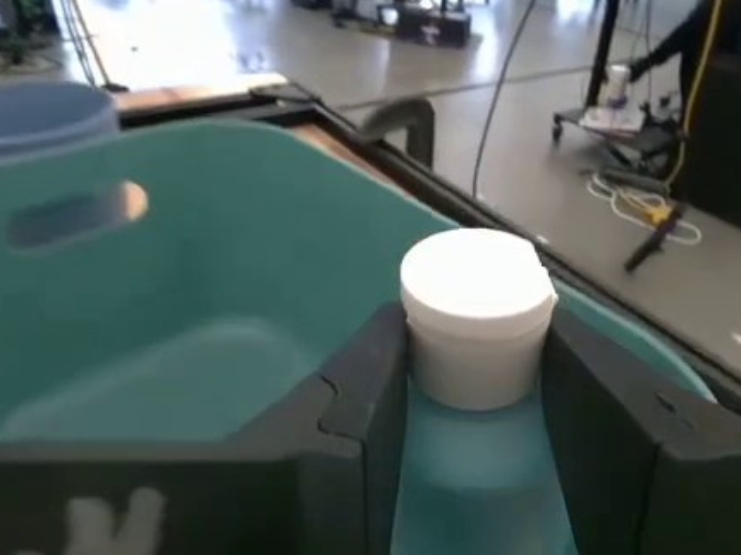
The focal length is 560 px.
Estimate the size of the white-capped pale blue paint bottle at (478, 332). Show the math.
True size: about 3.4 cm
Opposite edges: (478, 229), (478, 409)
Size in the image = 409 - 229 = 180 px
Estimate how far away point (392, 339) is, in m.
0.088
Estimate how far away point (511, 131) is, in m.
2.827
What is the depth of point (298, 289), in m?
0.291
